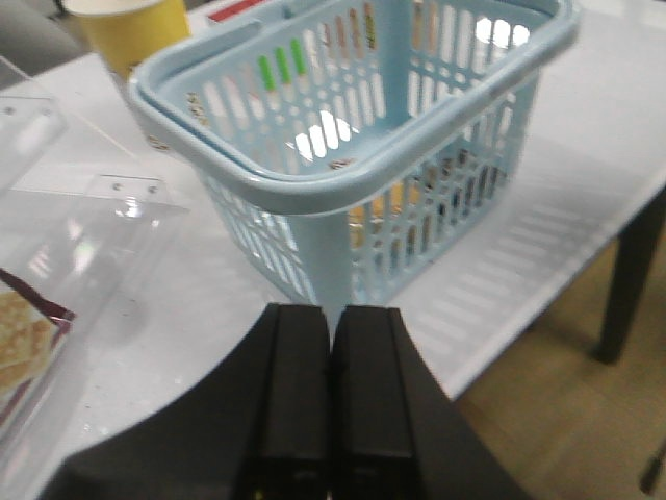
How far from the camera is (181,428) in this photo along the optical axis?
2.74 inches

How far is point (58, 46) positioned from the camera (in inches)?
34.81

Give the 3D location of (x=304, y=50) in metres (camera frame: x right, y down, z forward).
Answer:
(-0.028, -0.165, 0.480)

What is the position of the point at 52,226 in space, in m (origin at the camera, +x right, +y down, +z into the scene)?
(-0.312, 0.000, 0.570)

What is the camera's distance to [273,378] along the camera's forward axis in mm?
87

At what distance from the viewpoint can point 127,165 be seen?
2.096 ft

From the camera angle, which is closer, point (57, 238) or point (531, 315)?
point (531, 315)

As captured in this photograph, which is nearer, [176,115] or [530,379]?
[176,115]

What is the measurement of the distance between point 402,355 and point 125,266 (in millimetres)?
471

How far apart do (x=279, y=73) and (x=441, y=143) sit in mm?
215

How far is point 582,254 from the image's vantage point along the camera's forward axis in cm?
45.4

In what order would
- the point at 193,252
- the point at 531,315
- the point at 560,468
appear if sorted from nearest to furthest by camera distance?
the point at 531,315
the point at 193,252
the point at 560,468

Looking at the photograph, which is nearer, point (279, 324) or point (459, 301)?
point (279, 324)

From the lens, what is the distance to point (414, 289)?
0.450 meters

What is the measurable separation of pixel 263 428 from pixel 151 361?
1.278 ft

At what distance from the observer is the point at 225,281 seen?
1.579 ft

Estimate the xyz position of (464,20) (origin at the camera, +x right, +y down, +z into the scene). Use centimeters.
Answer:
(12.0, -18.9, 47.0)

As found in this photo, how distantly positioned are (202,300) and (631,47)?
0.642 metres

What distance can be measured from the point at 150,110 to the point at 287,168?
0.639ft

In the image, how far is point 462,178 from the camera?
1.358ft

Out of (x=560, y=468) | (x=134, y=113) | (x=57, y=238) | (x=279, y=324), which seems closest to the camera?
(x=279, y=324)

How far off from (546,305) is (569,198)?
133mm

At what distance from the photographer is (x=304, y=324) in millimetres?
106
